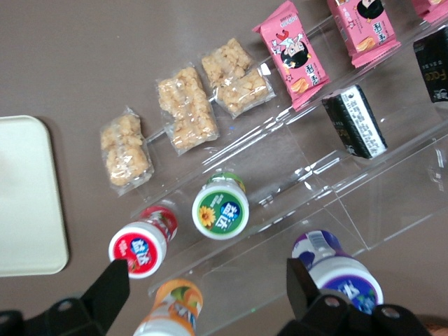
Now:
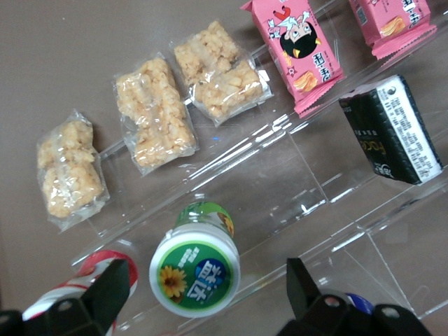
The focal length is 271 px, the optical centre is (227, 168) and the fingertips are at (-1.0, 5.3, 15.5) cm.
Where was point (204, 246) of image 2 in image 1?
[226, 194]
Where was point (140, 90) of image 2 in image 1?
[176, 91]
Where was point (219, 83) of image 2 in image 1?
[235, 86]
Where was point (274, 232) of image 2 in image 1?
[274, 196]
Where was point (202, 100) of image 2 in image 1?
[223, 99]
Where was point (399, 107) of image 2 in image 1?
[356, 106]
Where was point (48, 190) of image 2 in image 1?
[110, 165]
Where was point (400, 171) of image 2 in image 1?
[359, 150]
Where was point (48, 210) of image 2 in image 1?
[110, 180]
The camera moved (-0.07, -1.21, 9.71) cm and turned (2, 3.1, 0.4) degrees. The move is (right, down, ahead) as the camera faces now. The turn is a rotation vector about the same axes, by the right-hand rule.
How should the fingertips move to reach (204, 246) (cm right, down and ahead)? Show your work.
In image 1: (226, 194)
Lens distortion: small
With the camera's turn undone = (226, 194) rotated by (-2, -3.1, -0.4) degrees = (212, 204)
Disparity in y = 204 - 246 = -42 px
Pixels from centre = 204 - 168 = 36 px
Depth = (focal length × move down - pixels from centre × move ahead) / disparity = (271 × (-1.21) - 36 × 9.71) / (-42) = (-327.91 - 349.56) / (-42) = -677.47 / (-42) = 16.1 cm
Right of the camera = (x - centre x) × depth / focal length = (204 - 227) × 16.1 / 271 = -1.4 cm
Down from the camera = (y - centre y) × depth / focal length = (246 - 168) × 16.1 / 271 = 4.6 cm
Offset = (right, down, depth) - fingertips = (-1.4, 4.6, 16.1) - (-1.0, 5.3, 15.5) = (-0.4, -0.7, 0.6) cm
Between the fingers? maybe
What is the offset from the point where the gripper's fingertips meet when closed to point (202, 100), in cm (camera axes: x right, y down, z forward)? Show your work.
In image 1: (223, 99)
Lens distortion: small
With the camera's turn undone = (223, 99) rotated by (-2, -3.1, -0.4) degrees = (208, 109)
Disparity in y = 109 - 100 = 9 px, too small to triangulate
Depth ≈ 27.2 cm
Right of the camera = (x - centre x) × depth / focal length = (202 - 227) × 27.2 / 271 = -2.5 cm
Down from the camera = (y - centre y) × depth / focal length = (100 - 168) × 27.2 / 271 = -6.8 cm
Offset = (right, down, depth) - fingertips = (-2.5, -6.8, 27.2) - (-1.0, 5.3, 15.5) = (-1.5, -12.1, 11.7) cm
Between the fingers? no
